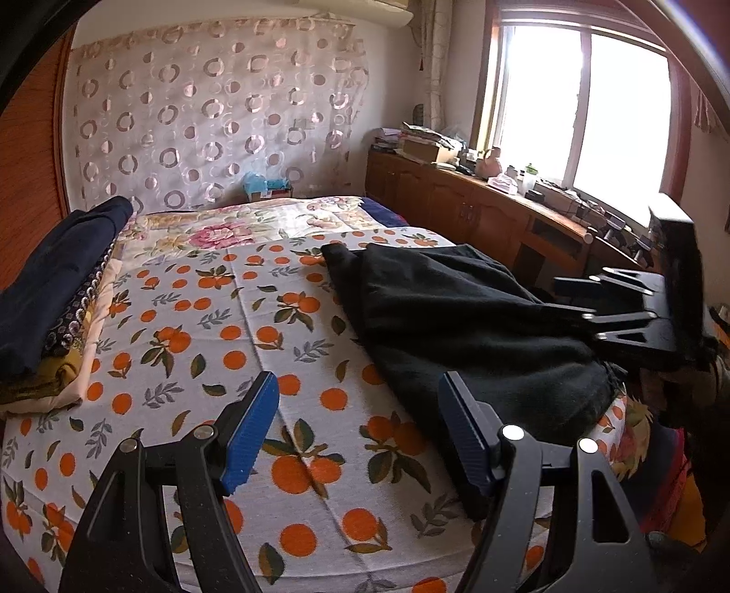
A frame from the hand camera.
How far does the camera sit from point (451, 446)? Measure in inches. about 6.1 in
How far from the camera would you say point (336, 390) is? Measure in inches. about 7.8 in
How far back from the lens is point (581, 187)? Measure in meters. about 1.167 m
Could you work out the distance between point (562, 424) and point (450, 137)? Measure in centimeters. about 209.5 cm
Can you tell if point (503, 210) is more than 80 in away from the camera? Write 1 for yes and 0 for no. 0
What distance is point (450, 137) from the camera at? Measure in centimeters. about 169.6 cm
